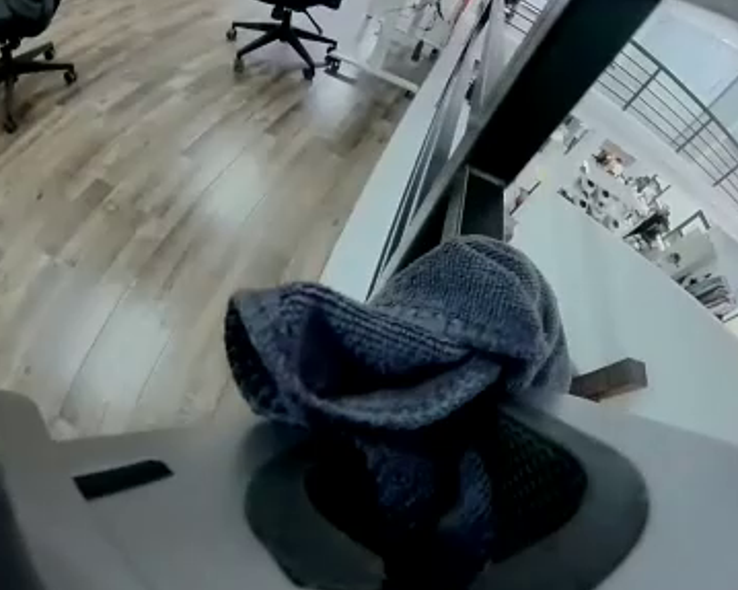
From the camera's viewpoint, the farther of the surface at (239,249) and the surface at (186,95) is the surface at (186,95).
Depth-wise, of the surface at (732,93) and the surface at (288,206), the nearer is the surface at (288,206).
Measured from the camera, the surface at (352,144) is 1.31 meters away.
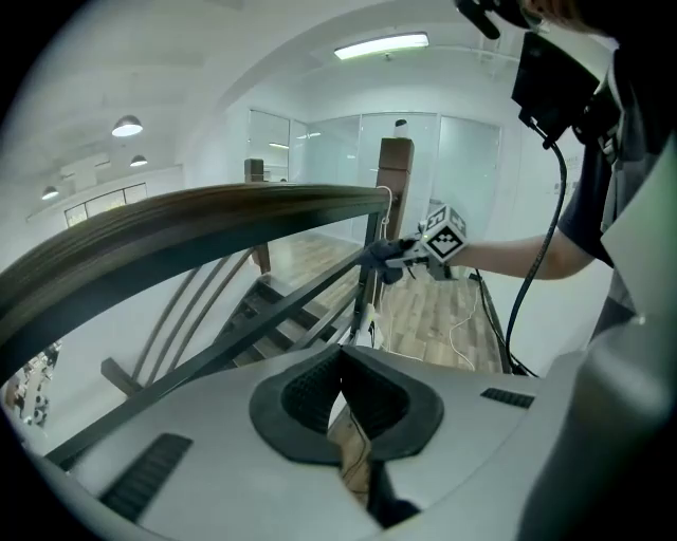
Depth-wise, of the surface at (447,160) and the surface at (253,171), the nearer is the surface at (253,171).
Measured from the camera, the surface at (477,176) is 1.66 meters away.
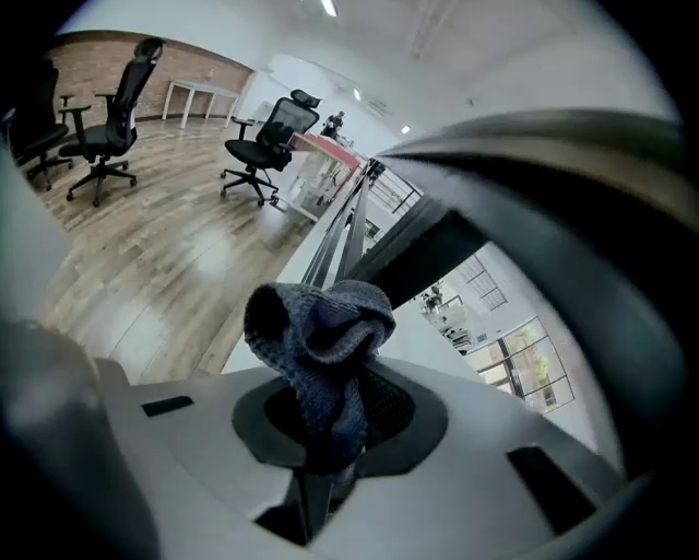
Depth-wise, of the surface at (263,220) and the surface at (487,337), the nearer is the surface at (263,220).
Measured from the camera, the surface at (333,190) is 1.52 meters away.
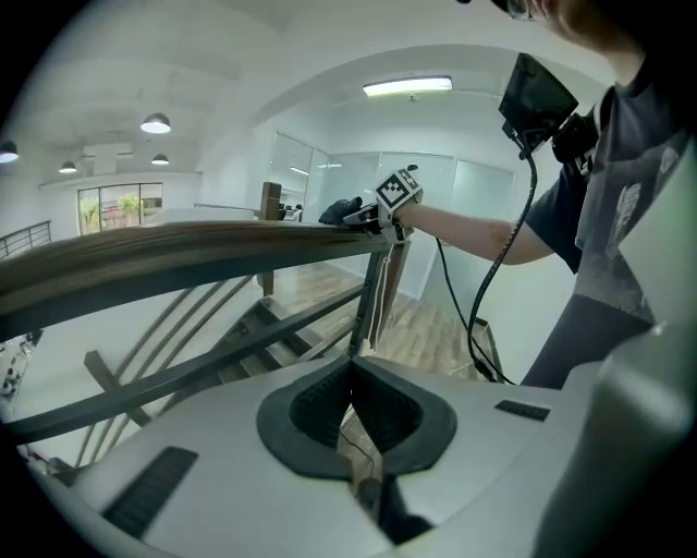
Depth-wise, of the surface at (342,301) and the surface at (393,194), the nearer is the surface at (393,194).
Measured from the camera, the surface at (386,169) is 2.51 meters away.
